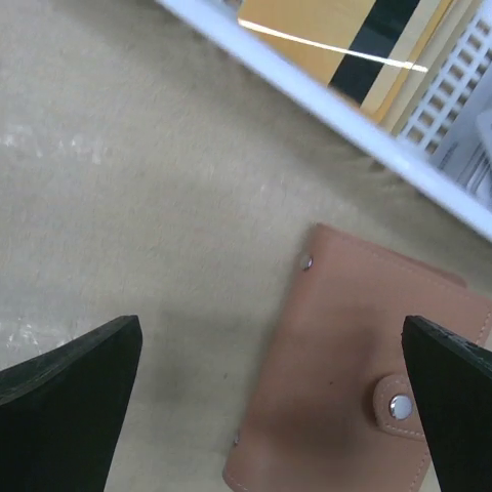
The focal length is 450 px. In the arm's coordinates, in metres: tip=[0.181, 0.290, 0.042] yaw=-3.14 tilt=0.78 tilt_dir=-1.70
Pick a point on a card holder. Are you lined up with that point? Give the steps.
Card holder: pixel (330, 436)
Spot straight below the gripper: (262, 315)
Offset right in the image ≈ 0.025 m
Offset up in the image ≈ -0.045 m
Image right, in the arm's axes = (cos(yaw), sin(yaw)) = (cos(-3.14), sin(-3.14)) = (-1.000, -0.002)
Image up, in the arm's axes = (-sin(yaw), cos(yaw)) = (0.002, -1.000)
Move = offset right × image right + offset up × image up = 0.025 × (-1.000, -0.002) + (-0.045) × (0.002, -1.000) = (-0.025, 0.045) m
New position = tip + move = (0.181, 0.290) + (-0.025, 0.045) = (0.156, 0.335) m
Length of the move = √((-0.025)² + 0.045²) = 0.051 m
Lined up (within 0.02 m)? 0.051 ≥ 0.02, so no
